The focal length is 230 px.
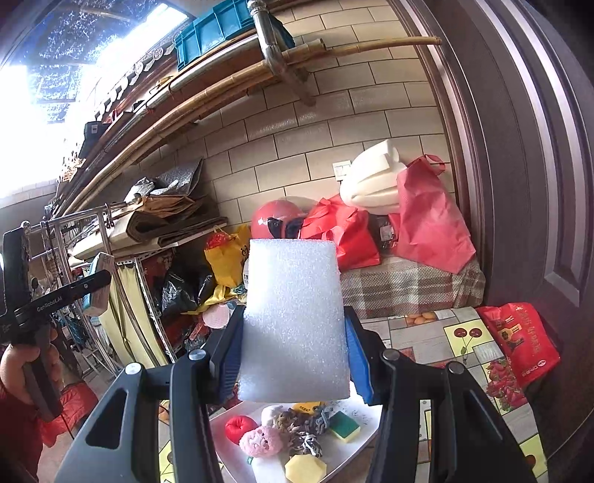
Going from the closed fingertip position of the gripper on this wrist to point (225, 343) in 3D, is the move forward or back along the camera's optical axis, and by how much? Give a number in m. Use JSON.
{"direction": "back", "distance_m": 0.048}

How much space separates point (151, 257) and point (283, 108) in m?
1.039

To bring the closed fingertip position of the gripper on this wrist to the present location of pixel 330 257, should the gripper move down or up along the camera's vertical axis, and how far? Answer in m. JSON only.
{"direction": "up", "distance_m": 0.033}

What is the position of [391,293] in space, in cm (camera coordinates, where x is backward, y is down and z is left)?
(-72.3, 14.1, -32.9)

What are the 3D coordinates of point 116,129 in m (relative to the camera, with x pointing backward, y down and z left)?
(-0.717, -0.578, 0.843)

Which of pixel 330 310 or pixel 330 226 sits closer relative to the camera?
pixel 330 310

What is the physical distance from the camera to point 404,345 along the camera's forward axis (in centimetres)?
52.3

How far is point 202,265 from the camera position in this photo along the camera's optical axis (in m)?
1.194

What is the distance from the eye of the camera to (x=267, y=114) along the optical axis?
999 millimetres

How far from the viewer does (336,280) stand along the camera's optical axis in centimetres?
11.7

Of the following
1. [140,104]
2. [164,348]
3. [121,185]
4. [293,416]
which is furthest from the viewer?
[121,185]

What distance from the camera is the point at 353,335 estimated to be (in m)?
0.089

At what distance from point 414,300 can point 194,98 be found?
41.43 inches

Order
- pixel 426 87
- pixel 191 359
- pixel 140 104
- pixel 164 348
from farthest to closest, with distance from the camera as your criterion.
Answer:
pixel 164 348, pixel 426 87, pixel 140 104, pixel 191 359

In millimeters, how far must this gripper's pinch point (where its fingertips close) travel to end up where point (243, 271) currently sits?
956

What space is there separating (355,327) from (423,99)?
113.4 centimetres

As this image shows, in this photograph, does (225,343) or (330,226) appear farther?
(330,226)

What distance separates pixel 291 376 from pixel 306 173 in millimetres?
1043

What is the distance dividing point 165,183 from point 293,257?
4.641 ft

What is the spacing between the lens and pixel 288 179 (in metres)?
1.073

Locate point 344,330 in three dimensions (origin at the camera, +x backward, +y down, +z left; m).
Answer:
(-0.098, 0.036, -0.023)

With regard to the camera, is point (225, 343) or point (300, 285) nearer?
point (225, 343)

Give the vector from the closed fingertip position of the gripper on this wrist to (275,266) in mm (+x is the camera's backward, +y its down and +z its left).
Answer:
(9, -29, 11)

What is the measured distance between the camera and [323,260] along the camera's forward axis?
0.124 meters

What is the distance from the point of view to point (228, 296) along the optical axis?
40.96 inches

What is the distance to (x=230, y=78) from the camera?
578mm

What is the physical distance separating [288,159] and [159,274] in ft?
3.028
